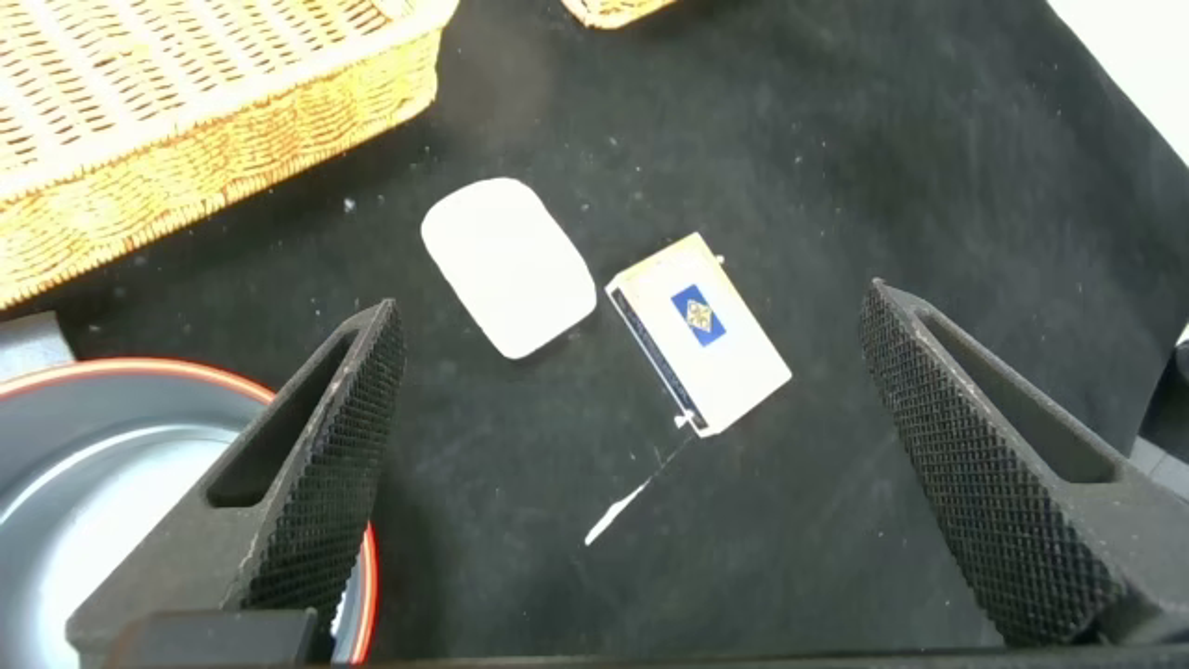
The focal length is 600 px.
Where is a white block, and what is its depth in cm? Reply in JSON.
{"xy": [506, 257], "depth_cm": 29.2}
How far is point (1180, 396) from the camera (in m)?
0.472
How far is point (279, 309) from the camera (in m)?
0.264
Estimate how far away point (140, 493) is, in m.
0.228
